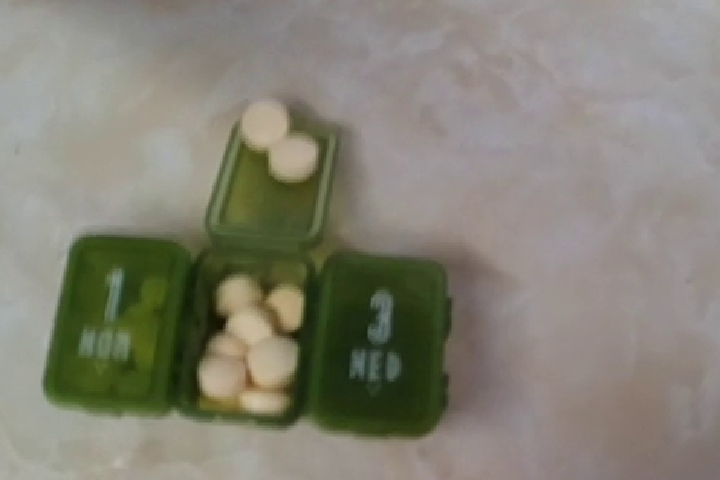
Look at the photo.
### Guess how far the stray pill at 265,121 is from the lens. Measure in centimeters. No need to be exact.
19

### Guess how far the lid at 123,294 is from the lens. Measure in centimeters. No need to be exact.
16

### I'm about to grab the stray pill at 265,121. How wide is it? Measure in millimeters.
14

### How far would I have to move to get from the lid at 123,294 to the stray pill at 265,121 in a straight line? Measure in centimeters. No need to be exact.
6

